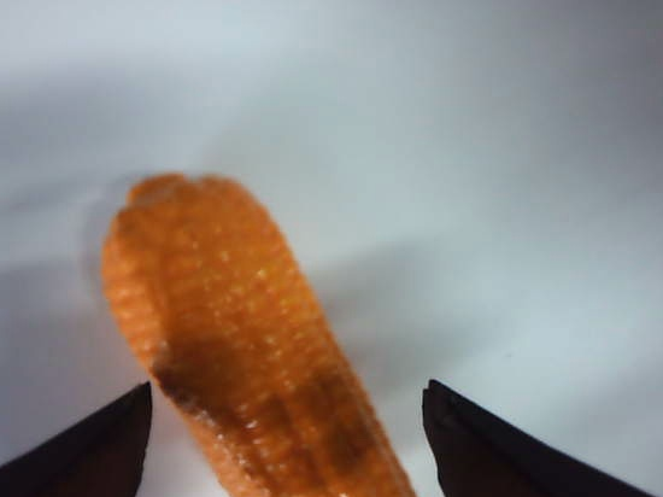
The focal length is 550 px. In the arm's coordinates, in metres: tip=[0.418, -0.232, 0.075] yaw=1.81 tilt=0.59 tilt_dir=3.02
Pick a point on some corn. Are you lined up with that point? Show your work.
Corn: at (257, 387)
Where the gripper would land: (287, 401)
Offset right in the image ≈ -0.008 m
Offset up in the image ≈ 0.003 m
Image right, in the arm's axes = (cos(yaw), sin(yaw)) = (cos(1.81), sin(1.81)) = (-0.237, 0.972)
Image up, in the arm's axes = (-sin(yaw), cos(yaw)) = (-0.972, -0.237)
Move = offset right · image right + offset up · image up = -0.008 · (-0.237, 0.972) + 0.003 · (-0.972, -0.237) = (-0.001, -0.008) m
Goal = tip + move = (0.418, -0.232) + (-0.001, -0.008) = (0.417, -0.240) m
Length of the move = √((-0.001)² + (-0.008)²) = 0.008 m
Lined up (within 0.02 m)? 0.008 < 0.02, so yes
